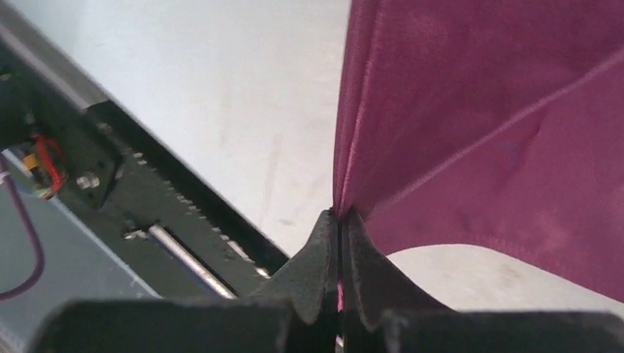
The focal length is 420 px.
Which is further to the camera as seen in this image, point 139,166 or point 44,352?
point 139,166

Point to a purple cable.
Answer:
[40,253]

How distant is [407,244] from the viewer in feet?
0.747

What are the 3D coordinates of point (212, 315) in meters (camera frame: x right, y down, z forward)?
(-0.008, 0.011, 0.033)

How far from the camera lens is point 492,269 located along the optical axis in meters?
0.220

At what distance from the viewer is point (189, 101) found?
270 millimetres

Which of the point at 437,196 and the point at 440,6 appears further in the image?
the point at 437,196

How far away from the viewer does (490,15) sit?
0.517ft

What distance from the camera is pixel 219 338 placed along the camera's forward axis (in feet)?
0.106

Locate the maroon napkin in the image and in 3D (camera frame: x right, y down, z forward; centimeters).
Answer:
(550, 113), at (10.2, -2.7, 17.0)

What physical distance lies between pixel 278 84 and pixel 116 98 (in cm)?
13.6

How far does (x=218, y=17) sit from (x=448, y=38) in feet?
0.432

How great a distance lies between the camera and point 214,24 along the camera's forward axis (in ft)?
0.777

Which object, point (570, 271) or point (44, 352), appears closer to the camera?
point (44, 352)

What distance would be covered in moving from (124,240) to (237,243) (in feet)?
0.387

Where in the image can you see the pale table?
(221,65)

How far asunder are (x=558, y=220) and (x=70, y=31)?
0.322 metres

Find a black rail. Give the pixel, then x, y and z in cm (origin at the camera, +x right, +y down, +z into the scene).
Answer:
(173, 220), at (-10.5, 3.4, 32.9)

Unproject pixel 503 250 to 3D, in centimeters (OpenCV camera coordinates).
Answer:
(10.0, 3.9, 21.0)

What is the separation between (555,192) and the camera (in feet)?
0.597

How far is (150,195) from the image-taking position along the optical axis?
1.079 ft
